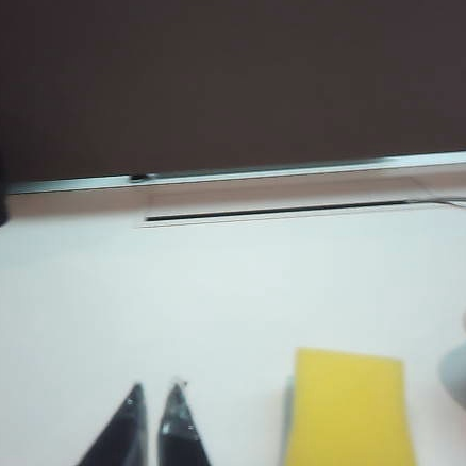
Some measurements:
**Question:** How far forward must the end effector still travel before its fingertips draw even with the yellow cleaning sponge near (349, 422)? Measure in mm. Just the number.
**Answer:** 116

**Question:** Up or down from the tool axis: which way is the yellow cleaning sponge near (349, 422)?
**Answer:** down

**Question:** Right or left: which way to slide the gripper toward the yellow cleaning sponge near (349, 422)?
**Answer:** right

